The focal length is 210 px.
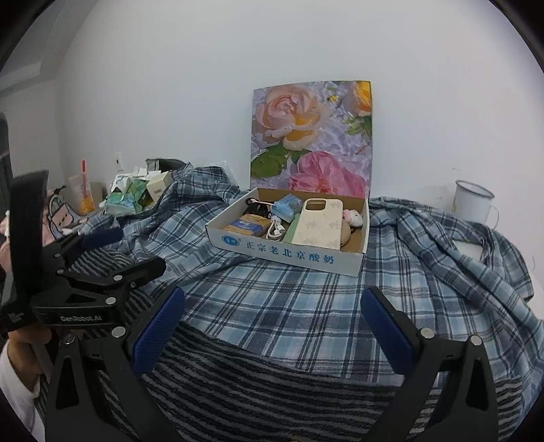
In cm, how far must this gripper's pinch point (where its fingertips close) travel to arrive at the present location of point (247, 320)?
10.7

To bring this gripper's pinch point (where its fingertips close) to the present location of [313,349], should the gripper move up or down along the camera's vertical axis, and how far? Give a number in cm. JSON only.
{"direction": "down", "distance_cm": 7.9}

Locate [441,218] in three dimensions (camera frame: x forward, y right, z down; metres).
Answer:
(0.314, 0.335, -0.017)

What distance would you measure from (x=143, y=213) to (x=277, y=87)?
1.496ft

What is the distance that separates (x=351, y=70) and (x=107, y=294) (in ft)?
1.892

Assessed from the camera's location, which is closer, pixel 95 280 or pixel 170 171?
pixel 95 280

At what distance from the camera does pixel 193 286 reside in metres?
0.263

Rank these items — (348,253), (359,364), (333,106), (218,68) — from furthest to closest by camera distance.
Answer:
1. (218,68)
2. (333,106)
3. (348,253)
4. (359,364)

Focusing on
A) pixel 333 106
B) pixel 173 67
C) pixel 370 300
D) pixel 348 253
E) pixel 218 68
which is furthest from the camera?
pixel 173 67

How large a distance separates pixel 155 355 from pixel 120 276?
83 millimetres

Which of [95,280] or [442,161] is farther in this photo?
[442,161]

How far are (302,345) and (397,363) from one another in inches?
5.17

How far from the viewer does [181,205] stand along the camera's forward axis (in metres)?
0.502

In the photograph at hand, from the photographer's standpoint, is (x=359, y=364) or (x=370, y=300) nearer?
(x=370, y=300)

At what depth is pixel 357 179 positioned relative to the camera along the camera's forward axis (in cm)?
41.8

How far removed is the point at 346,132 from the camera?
40.2 centimetres

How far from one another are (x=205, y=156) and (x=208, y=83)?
0.246 metres

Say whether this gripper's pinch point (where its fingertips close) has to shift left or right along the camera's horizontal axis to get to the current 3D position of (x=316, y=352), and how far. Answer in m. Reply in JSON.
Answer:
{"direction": "right", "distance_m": 0.041}

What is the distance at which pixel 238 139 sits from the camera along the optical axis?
0.568 meters

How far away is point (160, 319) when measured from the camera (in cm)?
7.6

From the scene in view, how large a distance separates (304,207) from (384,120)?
29.9 cm

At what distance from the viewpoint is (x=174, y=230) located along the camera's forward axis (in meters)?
0.397

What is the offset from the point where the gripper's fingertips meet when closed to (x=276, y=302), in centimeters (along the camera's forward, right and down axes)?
(10.2, 0.5, 5.0)

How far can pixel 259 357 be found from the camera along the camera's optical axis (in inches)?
6.28

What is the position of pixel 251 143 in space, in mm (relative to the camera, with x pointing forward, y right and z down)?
(514, -54, -218)

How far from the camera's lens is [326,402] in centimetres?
11.4

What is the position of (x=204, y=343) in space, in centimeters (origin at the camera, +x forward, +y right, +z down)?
(17.3, -6.5, 11.2)
